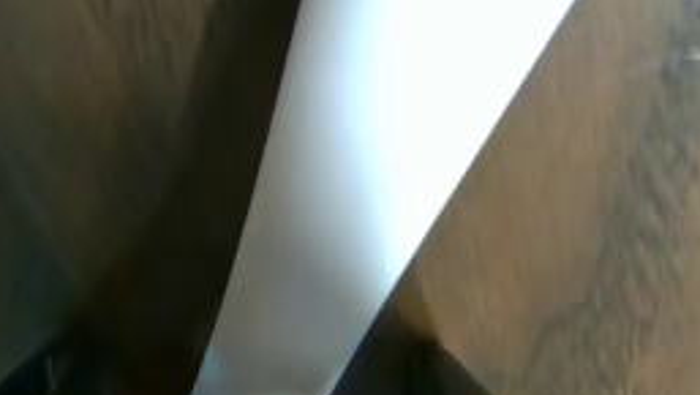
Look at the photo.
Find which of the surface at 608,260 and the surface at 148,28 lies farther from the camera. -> surface at 608,260
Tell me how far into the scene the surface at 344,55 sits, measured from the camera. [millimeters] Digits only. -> 68
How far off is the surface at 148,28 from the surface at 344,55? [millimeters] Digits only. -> 16
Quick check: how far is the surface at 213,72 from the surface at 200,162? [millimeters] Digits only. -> 10
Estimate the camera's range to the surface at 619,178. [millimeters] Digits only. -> 83
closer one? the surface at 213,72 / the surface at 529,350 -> surface at 213,72
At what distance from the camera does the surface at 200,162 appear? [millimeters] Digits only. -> 79
